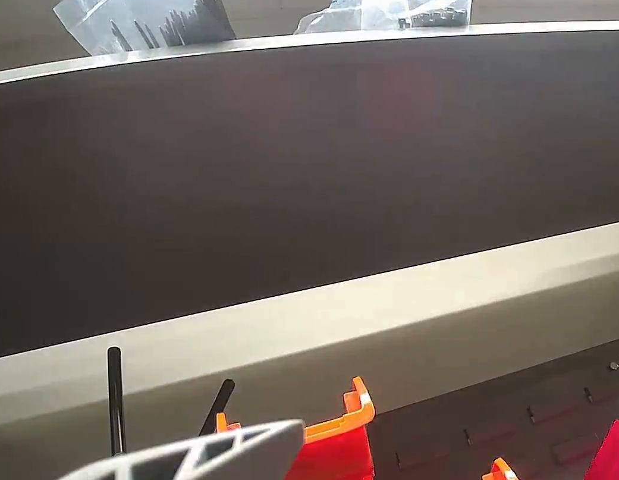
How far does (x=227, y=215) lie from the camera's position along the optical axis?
59.1 cm

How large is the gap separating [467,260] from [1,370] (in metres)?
0.669

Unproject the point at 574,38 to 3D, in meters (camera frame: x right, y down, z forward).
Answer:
(0.256, -0.208, 0.539)

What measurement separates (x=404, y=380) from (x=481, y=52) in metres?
0.415

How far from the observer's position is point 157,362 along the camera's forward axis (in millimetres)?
794

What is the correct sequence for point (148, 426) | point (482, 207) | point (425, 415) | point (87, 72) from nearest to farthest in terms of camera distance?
point (87, 72)
point (425, 415)
point (482, 207)
point (148, 426)

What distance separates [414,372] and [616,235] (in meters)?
0.469

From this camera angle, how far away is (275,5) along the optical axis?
167.7cm

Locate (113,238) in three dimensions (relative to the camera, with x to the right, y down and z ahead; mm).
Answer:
(-181, -1, 577)

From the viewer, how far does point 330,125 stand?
553 mm

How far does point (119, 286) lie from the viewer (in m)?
0.615

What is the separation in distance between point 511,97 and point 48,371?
2.183ft

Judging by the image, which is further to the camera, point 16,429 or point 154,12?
point 16,429

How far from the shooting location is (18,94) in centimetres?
47.9

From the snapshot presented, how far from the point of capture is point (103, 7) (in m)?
0.477

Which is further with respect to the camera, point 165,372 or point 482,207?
point 165,372

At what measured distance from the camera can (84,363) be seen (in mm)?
804

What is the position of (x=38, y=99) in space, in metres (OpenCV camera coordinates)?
(-0.212, -0.108, 0.484)

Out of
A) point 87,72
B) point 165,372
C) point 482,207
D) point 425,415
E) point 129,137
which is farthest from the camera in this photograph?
point 165,372

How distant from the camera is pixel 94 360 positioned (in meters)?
0.806

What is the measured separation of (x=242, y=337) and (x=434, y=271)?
0.297 meters

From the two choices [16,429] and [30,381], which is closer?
[16,429]

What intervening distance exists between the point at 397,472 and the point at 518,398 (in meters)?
0.152
